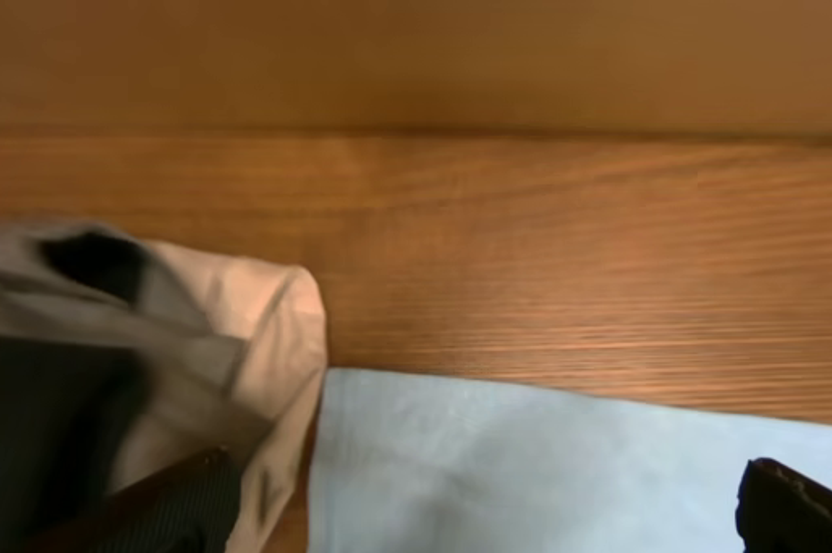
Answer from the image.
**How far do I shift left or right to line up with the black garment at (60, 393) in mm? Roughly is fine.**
Left by 118 mm.

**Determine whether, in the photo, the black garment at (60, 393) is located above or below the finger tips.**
Above.

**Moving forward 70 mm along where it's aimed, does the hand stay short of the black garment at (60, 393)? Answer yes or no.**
No.

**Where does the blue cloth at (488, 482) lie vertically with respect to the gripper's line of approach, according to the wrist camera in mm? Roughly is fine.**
Down by 122 mm.

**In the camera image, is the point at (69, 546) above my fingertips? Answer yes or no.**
No.

